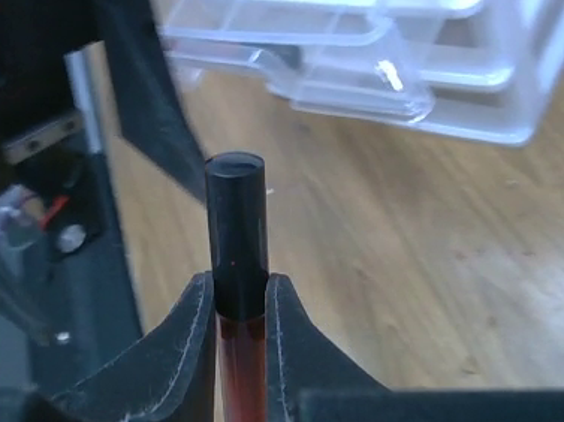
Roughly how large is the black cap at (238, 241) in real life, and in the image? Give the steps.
Real size: about 3.9 cm
Opposite edges: (233, 153), (244, 319)
Size in pixels = sqrt((244 - 233)^2 + (319 - 153)^2) = 166 px
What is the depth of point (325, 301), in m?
0.415
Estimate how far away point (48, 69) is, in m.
0.249
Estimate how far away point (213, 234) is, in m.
0.133
